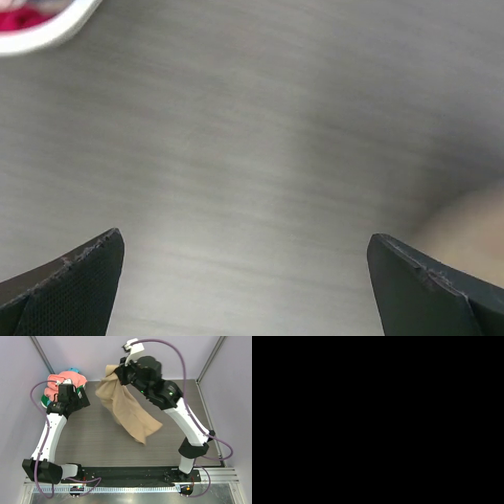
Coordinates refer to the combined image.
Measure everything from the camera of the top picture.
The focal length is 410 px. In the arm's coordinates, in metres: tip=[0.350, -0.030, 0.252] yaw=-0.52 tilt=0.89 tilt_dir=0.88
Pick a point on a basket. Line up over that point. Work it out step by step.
Basket: at (50, 35)
Going straight down, the gripper lands at: (200, 208)
Offset right in the picture ≈ -0.107 m
Offset up in the picture ≈ 0.122 m
Picture right, in the arm's axes = (cos(yaw), sin(yaw)) = (cos(-0.52), sin(-0.52)) = (0.868, -0.497)
Picture up, in the arm's axes = (-sin(yaw), cos(yaw)) = (0.497, 0.868)
Move = offset right * picture right + offset up * picture up = -0.107 * (0.868, -0.497) + 0.122 * (0.497, 0.868) = (-0.032, 0.159) m
New position = tip + move = (0.350, -0.030) + (-0.032, 0.159) = (0.318, 0.129) m
Distance to move = sqrt((-0.032)^2 + 0.159^2) = 0.162 m
Lined up to begin with (within 0.02 m)? 0.162 >= 0.02, so no
